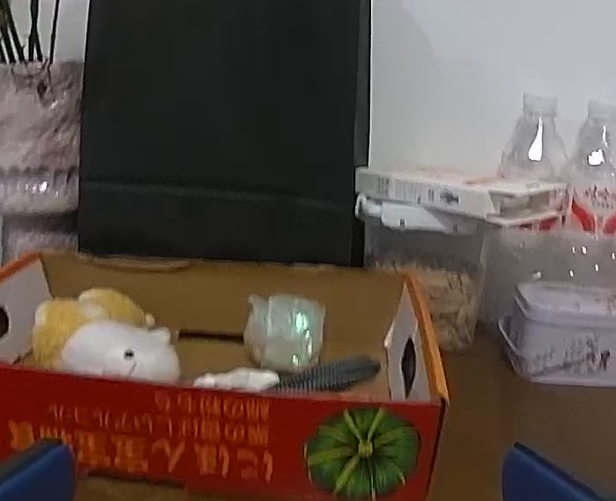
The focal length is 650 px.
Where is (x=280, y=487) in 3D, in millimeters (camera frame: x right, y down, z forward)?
(-14, 128, 339)

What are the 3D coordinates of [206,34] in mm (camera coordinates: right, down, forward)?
(-85, -184, 534)

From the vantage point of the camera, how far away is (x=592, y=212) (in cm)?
55.6

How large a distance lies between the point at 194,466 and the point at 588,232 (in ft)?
1.340

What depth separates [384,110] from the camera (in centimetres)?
62.7

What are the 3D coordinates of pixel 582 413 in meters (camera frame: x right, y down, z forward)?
(0.208, 0.120, 0.455)

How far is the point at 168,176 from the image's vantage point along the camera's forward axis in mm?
568

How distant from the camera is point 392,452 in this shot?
0.327 metres

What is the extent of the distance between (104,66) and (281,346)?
0.299m

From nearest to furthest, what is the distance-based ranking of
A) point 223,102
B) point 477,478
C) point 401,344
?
point 477,478
point 401,344
point 223,102

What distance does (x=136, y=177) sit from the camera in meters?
0.574

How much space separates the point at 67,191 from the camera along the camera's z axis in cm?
59.6

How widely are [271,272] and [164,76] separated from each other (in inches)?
7.67

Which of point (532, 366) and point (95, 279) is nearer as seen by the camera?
point (532, 366)

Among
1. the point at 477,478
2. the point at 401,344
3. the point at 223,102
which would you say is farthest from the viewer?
the point at 223,102

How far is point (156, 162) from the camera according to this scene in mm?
567

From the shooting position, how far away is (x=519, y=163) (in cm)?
59.1

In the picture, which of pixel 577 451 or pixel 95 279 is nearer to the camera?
pixel 577 451

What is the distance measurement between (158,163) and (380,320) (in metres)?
0.236

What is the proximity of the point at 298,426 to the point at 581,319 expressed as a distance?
280 mm

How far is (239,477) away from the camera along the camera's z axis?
1.112ft

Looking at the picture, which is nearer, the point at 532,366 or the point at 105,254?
the point at 532,366

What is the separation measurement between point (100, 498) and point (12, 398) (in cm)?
7.5
